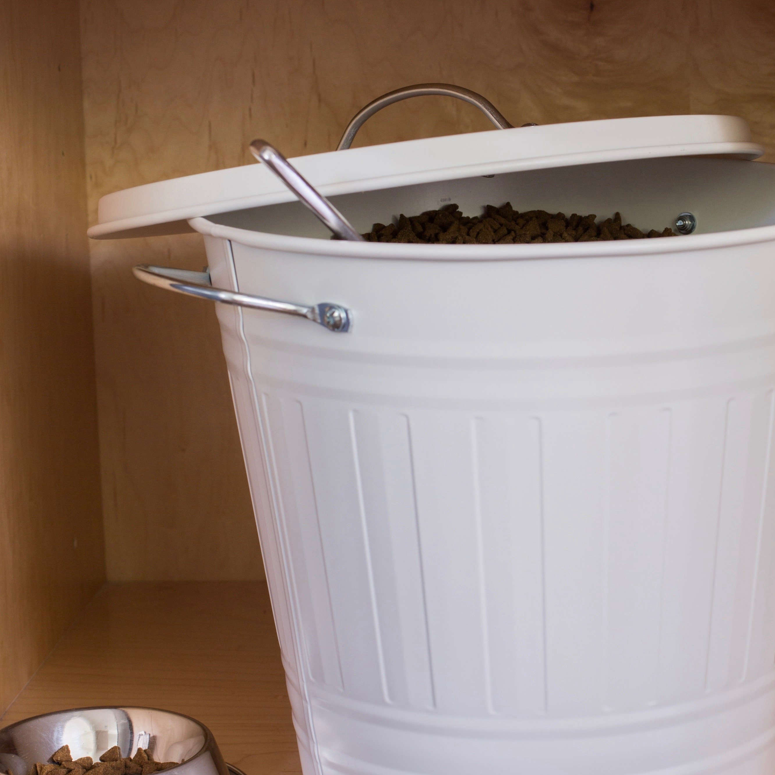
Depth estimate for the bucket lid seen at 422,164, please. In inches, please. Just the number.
38.6

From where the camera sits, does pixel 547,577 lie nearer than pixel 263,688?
Yep.

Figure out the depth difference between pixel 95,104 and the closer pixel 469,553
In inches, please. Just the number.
16.5

